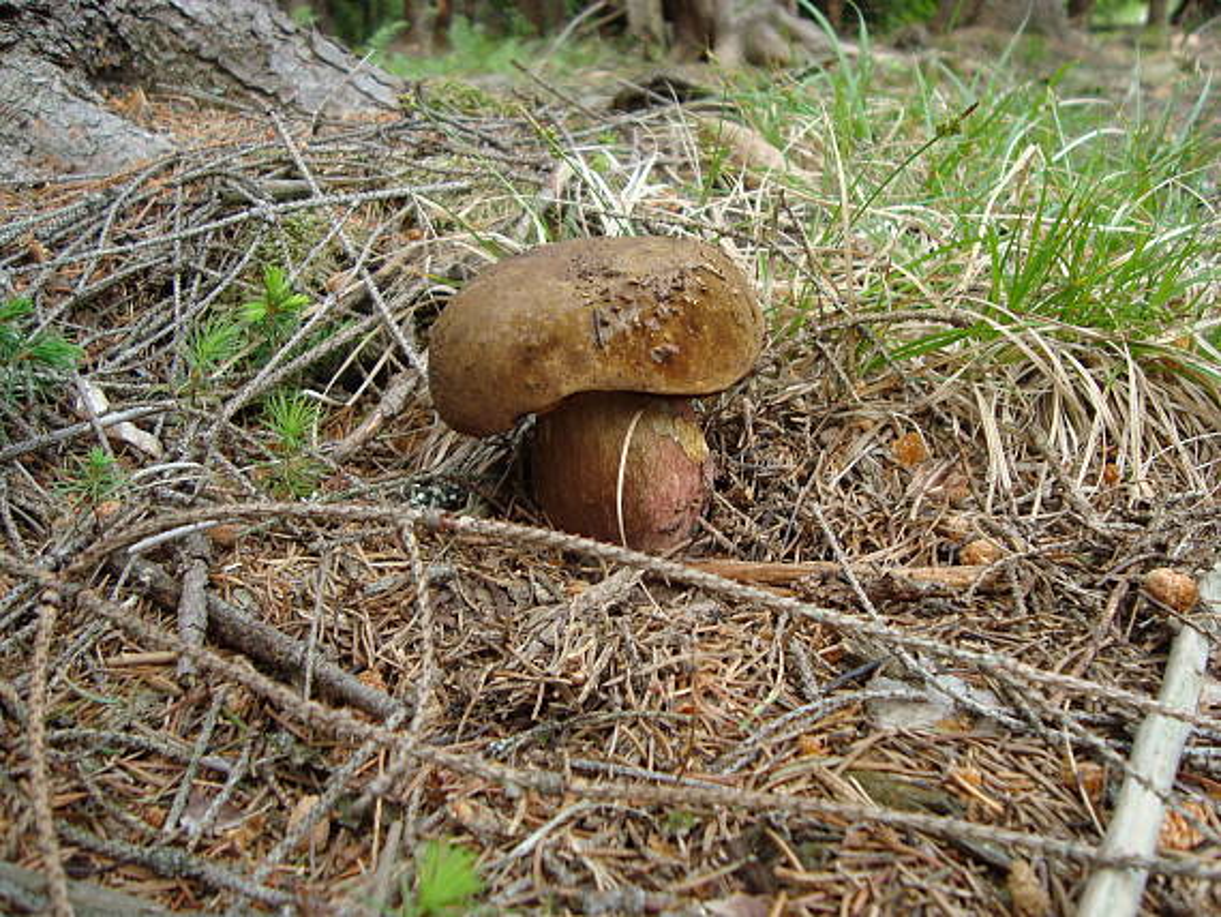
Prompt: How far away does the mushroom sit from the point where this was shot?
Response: 34.4 cm

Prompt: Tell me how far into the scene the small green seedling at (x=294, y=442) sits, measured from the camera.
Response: 39.9 cm

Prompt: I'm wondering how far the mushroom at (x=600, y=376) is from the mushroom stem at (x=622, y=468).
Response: 4.3 cm

